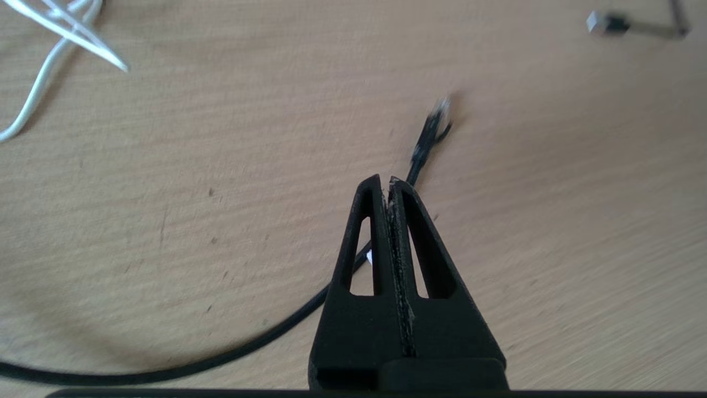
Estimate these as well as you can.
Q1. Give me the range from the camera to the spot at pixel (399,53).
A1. The depth is 190 millimeters.

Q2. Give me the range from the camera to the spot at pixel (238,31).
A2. The depth is 169 millimeters.

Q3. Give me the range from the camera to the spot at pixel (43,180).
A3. The depth is 144 millimeters.

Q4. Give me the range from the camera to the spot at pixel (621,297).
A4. The depth is 207 millimeters.

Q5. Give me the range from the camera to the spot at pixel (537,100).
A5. The depth is 210 millimeters.

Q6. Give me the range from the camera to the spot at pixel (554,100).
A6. The depth is 213 millimeters.

